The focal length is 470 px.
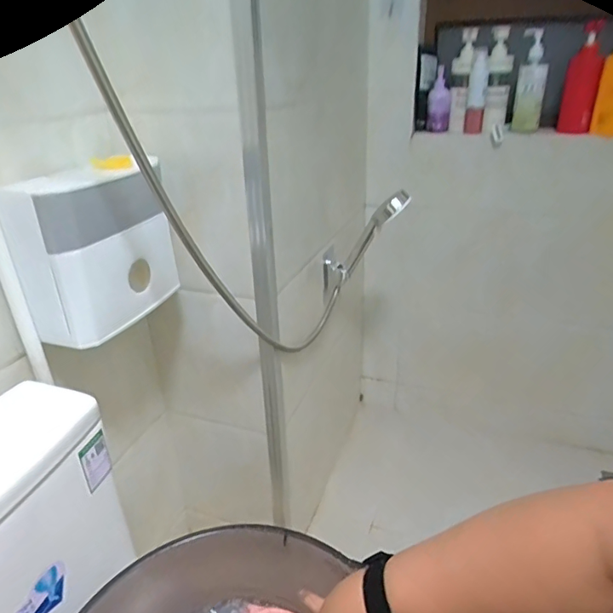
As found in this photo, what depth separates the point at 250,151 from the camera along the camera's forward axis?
735mm

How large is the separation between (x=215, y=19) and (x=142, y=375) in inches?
27.10

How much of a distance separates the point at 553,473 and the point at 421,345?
0.62 m

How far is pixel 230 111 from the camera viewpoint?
711 mm

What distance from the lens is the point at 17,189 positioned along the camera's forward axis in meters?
0.55

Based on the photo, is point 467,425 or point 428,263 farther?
point 467,425

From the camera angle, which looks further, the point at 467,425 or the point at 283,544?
the point at 467,425

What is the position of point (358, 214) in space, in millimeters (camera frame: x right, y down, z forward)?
(169, -295, 1521)

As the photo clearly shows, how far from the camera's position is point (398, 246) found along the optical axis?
1435mm

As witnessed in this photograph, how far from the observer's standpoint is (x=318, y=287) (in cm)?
110.5

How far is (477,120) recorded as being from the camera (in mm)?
1389

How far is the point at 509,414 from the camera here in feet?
5.21

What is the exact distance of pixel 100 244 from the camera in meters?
0.62

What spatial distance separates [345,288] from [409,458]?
28.20 inches

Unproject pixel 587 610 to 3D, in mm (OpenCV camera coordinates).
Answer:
(175, 189, 294)

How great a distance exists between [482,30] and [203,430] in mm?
1320

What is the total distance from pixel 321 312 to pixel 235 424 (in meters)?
0.32

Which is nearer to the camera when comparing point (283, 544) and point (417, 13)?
point (283, 544)

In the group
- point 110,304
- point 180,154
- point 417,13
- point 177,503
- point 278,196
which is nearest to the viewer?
point 110,304

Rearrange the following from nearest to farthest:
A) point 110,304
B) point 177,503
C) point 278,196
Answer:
point 110,304 < point 278,196 < point 177,503

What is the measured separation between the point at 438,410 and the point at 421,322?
15.10 inches

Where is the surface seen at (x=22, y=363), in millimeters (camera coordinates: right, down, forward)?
(-401, 80, 668)

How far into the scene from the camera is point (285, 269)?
938mm
